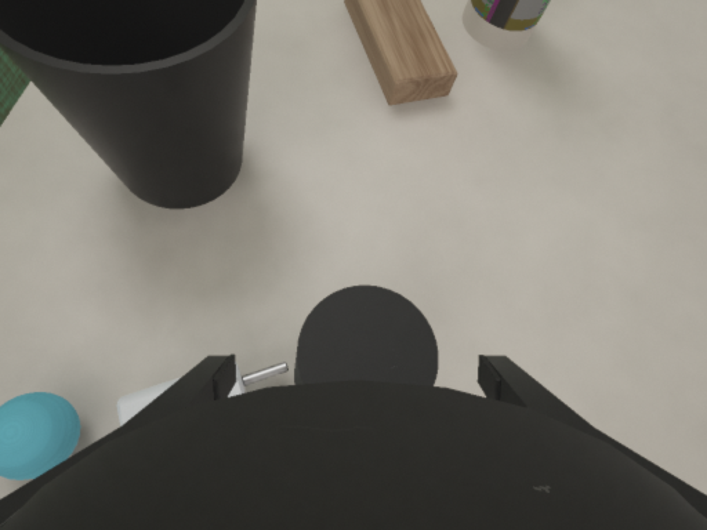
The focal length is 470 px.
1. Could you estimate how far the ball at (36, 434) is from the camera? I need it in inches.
6 in
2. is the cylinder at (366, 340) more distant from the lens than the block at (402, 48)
no
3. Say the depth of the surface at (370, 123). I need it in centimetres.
26 cm
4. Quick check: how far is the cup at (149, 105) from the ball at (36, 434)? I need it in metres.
0.11 m
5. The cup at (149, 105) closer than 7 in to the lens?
yes
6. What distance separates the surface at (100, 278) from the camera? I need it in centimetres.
21 cm
